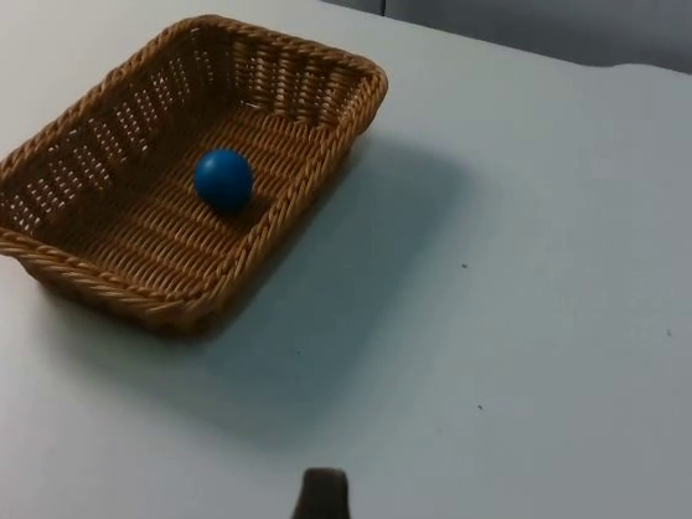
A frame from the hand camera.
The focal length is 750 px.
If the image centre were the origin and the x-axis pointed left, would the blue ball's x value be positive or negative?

positive

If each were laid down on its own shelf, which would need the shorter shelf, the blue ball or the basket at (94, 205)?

the blue ball

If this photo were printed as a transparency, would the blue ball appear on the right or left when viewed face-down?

right

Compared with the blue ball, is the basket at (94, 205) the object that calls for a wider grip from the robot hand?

yes

